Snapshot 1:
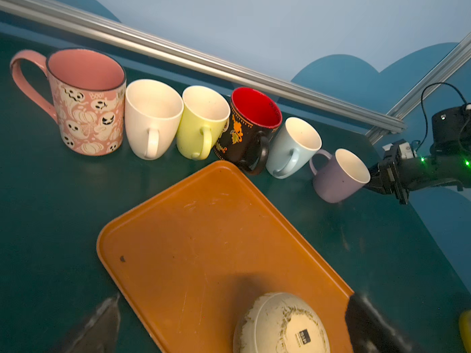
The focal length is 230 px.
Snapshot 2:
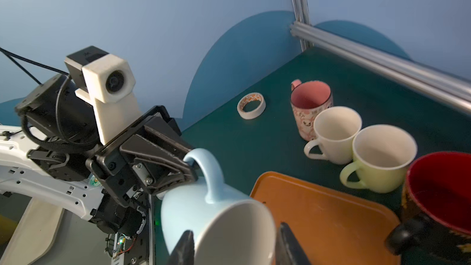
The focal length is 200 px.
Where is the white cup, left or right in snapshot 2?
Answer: Right.
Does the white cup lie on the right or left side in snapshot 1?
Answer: Left.
